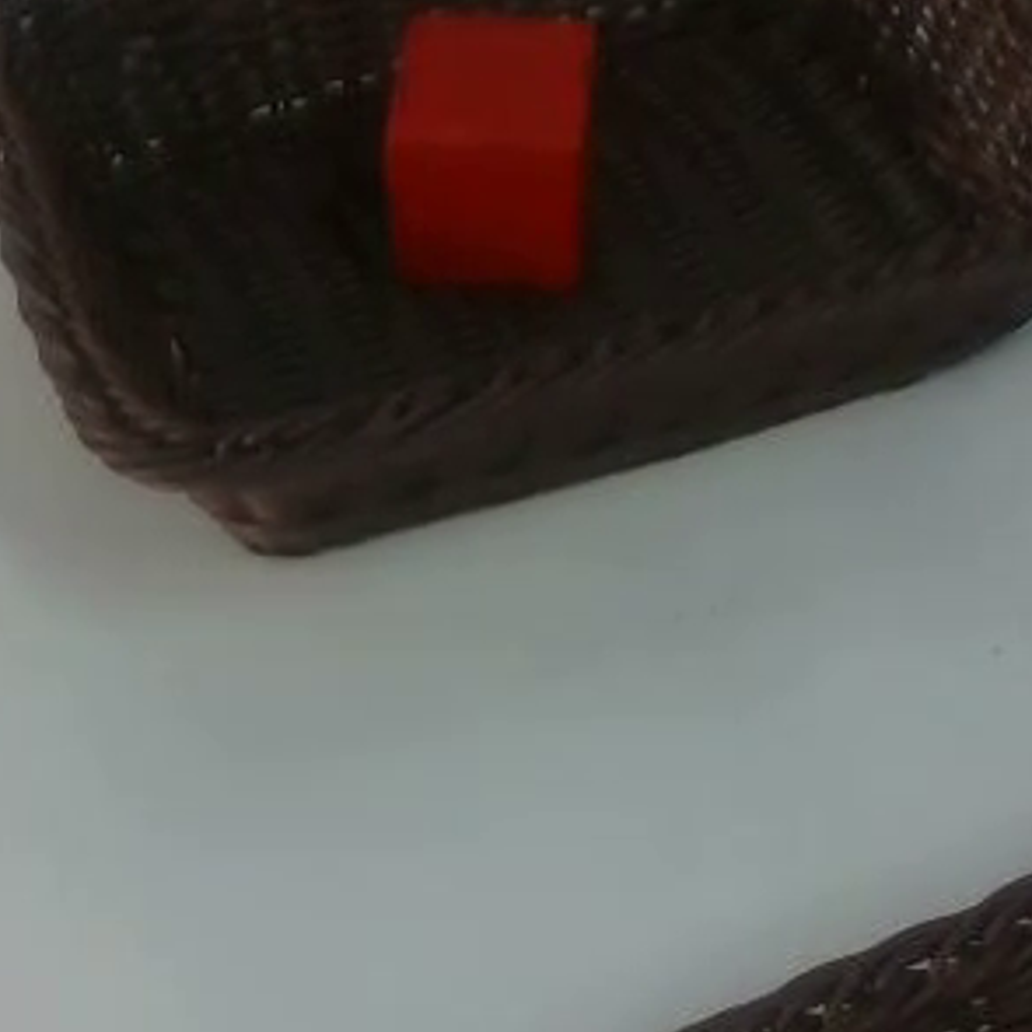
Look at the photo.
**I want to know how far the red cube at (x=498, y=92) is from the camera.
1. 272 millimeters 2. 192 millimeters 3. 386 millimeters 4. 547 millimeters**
4

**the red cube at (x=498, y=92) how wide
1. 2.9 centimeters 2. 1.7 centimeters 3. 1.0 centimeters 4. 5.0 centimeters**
4

